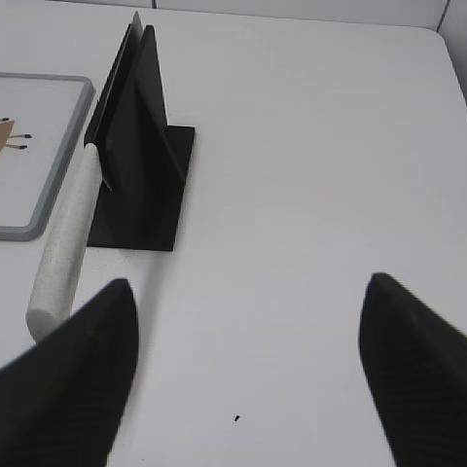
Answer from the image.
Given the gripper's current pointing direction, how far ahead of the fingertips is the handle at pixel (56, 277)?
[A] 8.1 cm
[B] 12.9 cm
B
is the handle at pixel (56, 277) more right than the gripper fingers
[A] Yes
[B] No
B
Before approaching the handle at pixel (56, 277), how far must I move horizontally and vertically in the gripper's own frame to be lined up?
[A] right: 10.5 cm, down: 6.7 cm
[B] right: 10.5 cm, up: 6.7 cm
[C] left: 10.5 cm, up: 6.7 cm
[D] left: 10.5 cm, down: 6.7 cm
D
